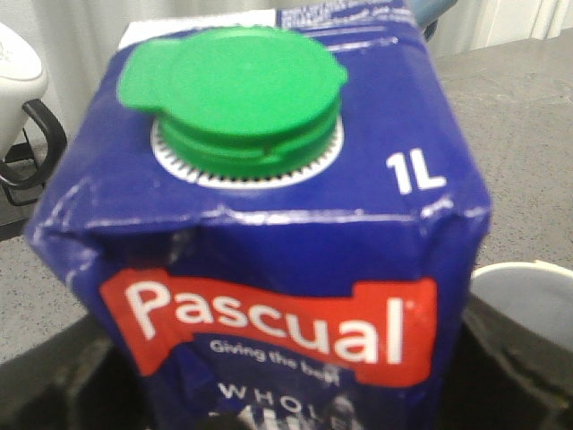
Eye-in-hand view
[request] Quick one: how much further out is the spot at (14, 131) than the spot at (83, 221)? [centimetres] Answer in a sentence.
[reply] That's about 24.8 centimeters.
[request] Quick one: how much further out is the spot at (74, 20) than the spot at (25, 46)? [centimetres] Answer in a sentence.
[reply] That's about 16.6 centimeters.
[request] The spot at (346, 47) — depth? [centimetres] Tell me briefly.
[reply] Roughly 8.1 centimeters from the viewpoint.
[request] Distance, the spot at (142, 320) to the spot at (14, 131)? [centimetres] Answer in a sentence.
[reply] They're about 29.7 centimeters apart.
